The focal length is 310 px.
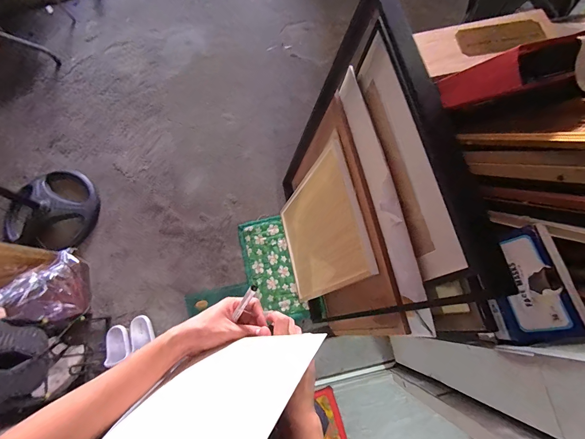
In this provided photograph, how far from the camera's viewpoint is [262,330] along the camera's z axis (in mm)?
458

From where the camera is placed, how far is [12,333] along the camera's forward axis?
36.97 inches

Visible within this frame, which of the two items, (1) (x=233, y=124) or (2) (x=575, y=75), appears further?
(1) (x=233, y=124)

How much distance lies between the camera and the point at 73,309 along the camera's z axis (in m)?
1.399

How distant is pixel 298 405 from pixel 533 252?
447 mm

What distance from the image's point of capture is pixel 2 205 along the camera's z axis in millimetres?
1718

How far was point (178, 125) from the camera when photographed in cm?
175.2

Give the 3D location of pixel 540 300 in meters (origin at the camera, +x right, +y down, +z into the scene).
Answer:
(0.401, 0.130, 0.500)

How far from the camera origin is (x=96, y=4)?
2.025 meters

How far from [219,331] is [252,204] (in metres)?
1.203

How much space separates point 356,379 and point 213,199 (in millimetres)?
1069

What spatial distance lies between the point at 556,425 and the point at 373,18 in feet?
2.870

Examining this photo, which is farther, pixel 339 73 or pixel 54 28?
pixel 54 28

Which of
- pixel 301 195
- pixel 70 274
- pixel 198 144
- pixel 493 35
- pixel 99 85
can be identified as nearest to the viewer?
pixel 493 35

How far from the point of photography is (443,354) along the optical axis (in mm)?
826

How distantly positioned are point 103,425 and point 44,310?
122.3cm

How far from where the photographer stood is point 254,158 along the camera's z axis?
5.496ft

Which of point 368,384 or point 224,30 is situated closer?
point 368,384

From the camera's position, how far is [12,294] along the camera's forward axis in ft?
3.899

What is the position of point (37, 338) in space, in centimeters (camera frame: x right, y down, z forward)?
(-81.7, 38.1, 99.1)

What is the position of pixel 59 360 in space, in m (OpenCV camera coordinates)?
(-0.961, 0.581, 1.279)

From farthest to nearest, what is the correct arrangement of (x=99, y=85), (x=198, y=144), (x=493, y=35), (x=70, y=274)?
(x=99, y=85) > (x=198, y=144) > (x=70, y=274) > (x=493, y=35)

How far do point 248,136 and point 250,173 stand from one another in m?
0.218
